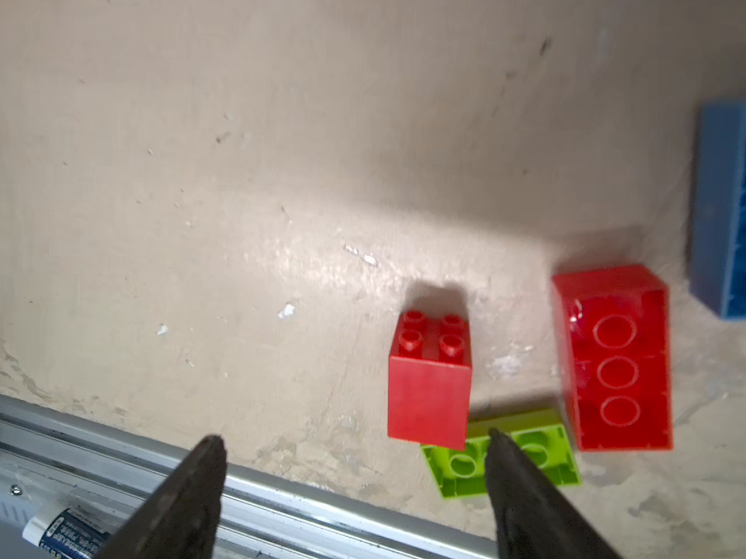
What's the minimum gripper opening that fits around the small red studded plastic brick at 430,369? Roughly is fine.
31 mm
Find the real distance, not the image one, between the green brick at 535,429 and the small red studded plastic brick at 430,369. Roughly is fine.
59 mm
